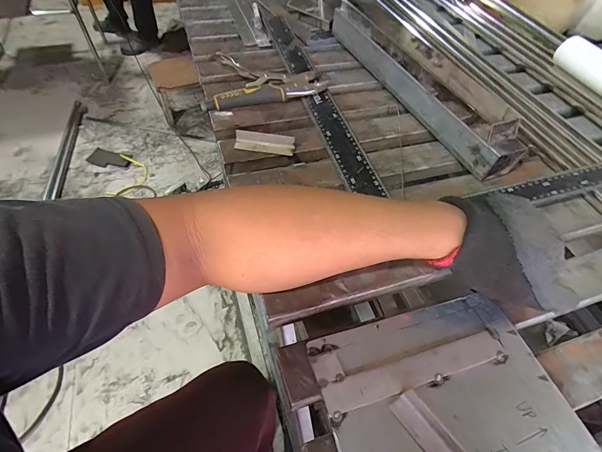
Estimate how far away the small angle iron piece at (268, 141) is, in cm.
47.1
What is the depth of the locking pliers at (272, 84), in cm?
56.3
